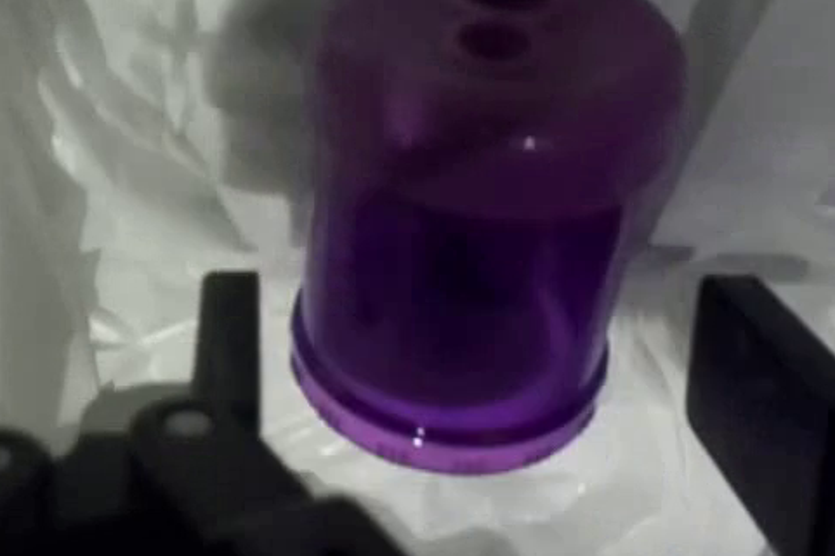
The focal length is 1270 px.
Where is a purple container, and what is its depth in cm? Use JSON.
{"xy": [495, 56], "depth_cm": 15.2}
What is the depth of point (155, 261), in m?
0.20
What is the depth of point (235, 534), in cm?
9.8
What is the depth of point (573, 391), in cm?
17.5
